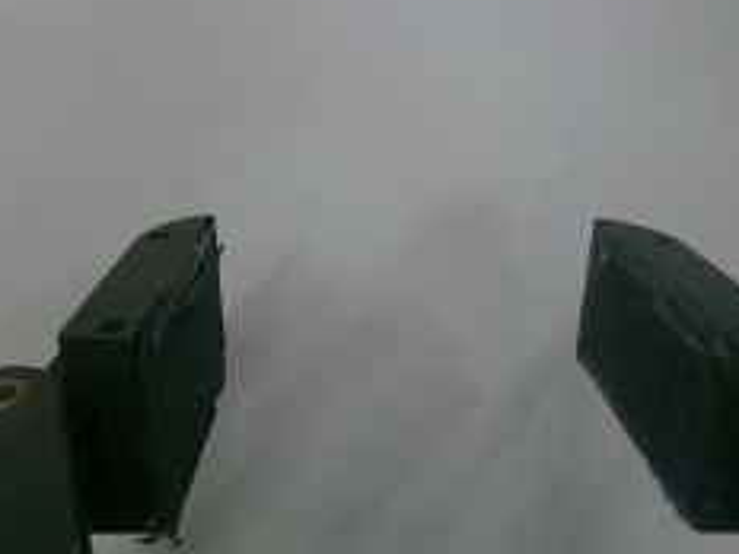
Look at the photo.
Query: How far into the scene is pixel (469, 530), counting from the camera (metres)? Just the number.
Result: 0.119
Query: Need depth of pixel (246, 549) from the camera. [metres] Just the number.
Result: 0.114
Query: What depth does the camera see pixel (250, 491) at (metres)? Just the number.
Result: 0.117
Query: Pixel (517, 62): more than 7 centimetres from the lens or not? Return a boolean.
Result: True
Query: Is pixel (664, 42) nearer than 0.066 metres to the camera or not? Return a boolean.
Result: False
